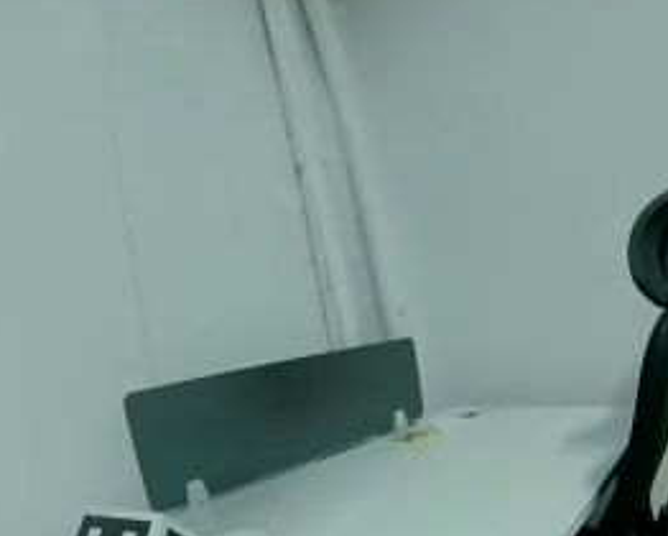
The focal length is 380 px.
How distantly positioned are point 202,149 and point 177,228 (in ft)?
0.828

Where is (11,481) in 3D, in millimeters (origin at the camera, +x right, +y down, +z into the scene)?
(-623, 353, 513)

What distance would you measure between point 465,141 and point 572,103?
1.061 feet

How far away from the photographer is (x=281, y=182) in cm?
118.4

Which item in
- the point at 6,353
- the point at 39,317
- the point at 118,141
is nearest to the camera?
the point at 6,353

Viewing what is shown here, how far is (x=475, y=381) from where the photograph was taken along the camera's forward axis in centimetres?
113.9

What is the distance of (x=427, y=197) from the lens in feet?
4.249

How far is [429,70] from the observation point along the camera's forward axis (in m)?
1.309

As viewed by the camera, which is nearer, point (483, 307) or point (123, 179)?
point (123, 179)

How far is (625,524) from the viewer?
37.7 centimetres

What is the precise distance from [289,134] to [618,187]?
0.926 m

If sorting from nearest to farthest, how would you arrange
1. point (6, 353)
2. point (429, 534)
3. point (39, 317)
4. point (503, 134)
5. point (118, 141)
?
point (429, 534) < point (6, 353) < point (39, 317) < point (118, 141) < point (503, 134)

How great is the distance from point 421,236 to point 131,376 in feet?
3.147

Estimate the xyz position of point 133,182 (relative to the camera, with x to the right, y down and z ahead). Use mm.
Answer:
(-464, -227, 898)

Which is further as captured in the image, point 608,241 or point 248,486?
point 608,241

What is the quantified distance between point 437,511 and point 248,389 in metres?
0.455

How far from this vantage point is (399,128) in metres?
1.376

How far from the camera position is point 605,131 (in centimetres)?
96.3

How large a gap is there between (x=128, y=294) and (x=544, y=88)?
1.204m

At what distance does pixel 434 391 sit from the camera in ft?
3.993

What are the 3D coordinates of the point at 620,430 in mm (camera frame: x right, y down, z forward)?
(612, 286, 670)

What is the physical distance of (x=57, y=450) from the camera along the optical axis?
0.592 m

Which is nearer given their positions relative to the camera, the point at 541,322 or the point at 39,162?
the point at 39,162
